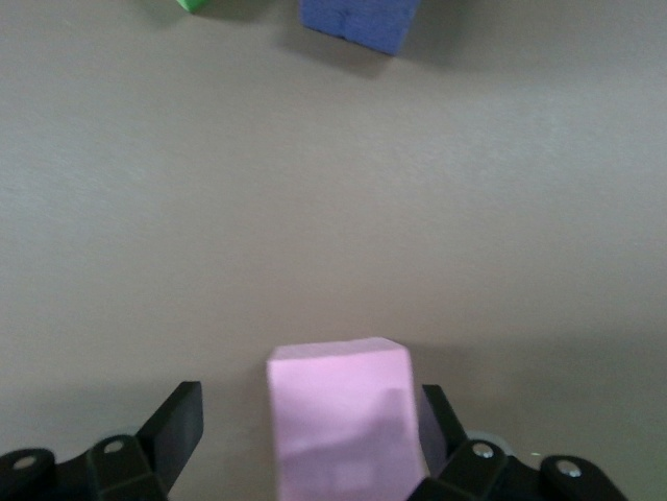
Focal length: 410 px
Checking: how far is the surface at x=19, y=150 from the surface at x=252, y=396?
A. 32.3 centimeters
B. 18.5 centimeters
B
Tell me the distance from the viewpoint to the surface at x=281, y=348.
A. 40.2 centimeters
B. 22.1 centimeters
B
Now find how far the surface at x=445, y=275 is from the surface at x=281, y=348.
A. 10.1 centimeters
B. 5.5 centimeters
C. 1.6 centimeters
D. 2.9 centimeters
A
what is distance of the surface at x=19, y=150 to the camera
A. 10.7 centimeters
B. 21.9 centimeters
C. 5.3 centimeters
B
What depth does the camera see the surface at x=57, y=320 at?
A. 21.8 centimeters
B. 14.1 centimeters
A
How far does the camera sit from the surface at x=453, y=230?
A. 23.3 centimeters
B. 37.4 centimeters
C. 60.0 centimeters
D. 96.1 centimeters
A
